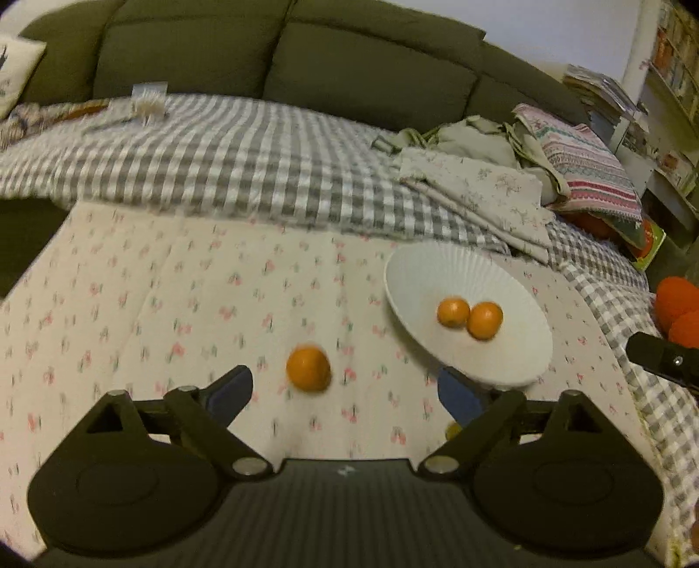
**Question:** What depth does the camera see pixel [173, 381] at? Report lengths in centimetres. Number only.
**Answer:** 23.2

**Question:** Which is the more faraway one, pixel [507, 332] or pixel [174, 351]?
**Answer:** pixel [507, 332]

**Question:** Estimate the distance from the camera to pixel [190, 435]. Report lengths in centimetres. Number only.
**Answer:** 6.9

**Question:** depth of pixel [598, 217]
Report lengths in centimetres. Number only.
**Answer:** 59.9

**Question:** How far into the scene is pixel [150, 50], counting from the camera? Report lengths in centimetres. Number only.
**Answer:** 62.2

**Question:** If I'm looking through this camera, how far away is pixel [82, 379]? Report lengths in centimetres. Number only.
**Answer:** 20.0

